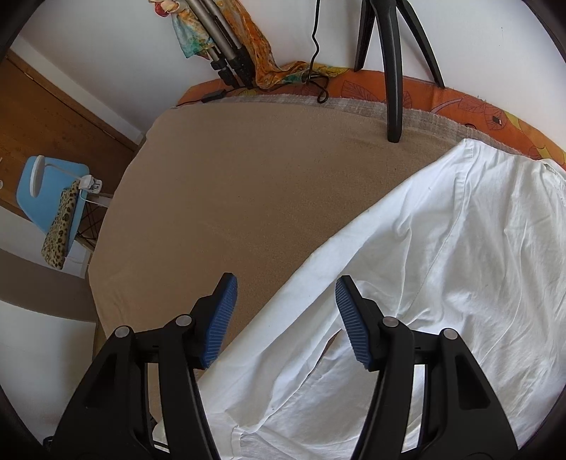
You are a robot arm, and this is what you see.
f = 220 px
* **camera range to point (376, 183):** 19.3cm.
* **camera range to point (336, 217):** 19.8cm.
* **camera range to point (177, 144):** 36.8cm.
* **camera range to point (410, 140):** 19.1cm.
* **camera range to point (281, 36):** 24.9cm.
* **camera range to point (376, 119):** 21.4cm.
